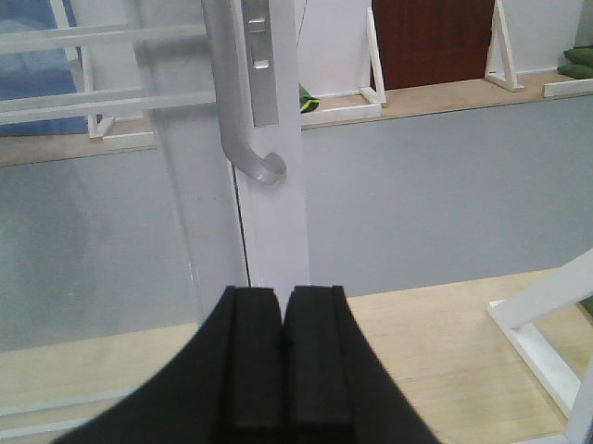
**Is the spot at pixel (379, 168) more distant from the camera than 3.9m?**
no

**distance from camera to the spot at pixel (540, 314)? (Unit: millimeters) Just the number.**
1116

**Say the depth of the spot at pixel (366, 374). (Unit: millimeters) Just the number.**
83

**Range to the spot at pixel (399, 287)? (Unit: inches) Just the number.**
58

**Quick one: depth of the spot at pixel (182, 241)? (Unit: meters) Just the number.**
0.54

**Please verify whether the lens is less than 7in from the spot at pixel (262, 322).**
yes

